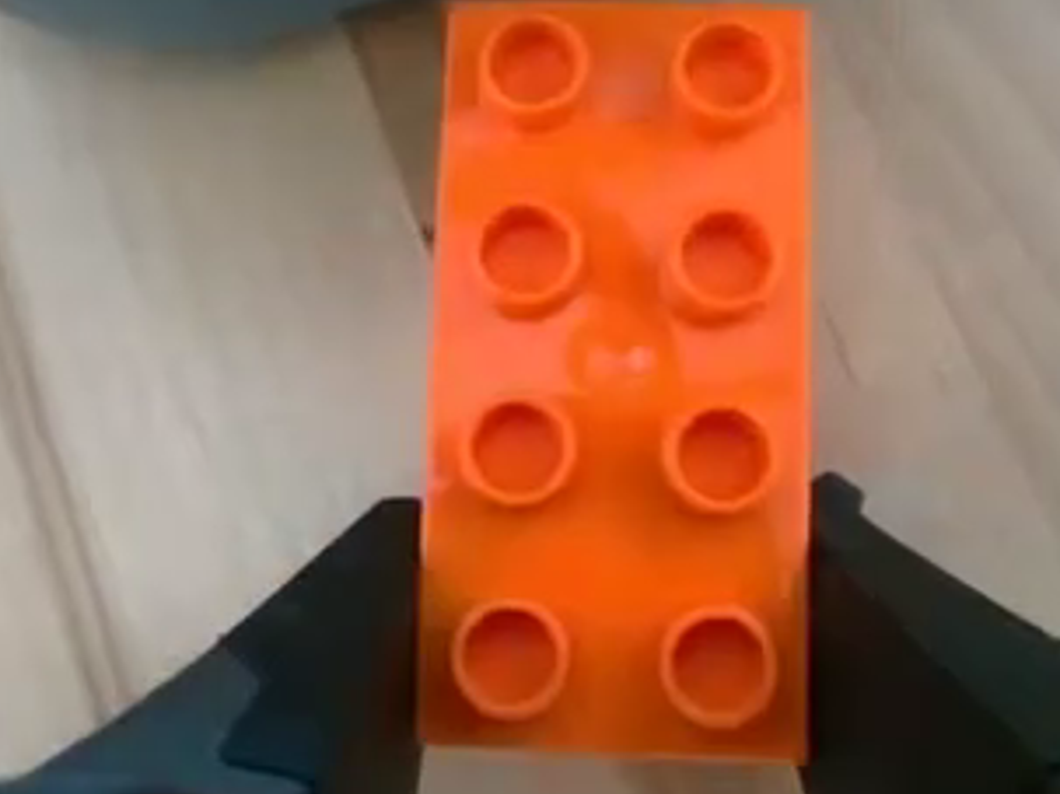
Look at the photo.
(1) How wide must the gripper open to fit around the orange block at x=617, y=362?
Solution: Approx. 30 millimeters
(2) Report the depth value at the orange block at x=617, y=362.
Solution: Approx. 92 millimeters
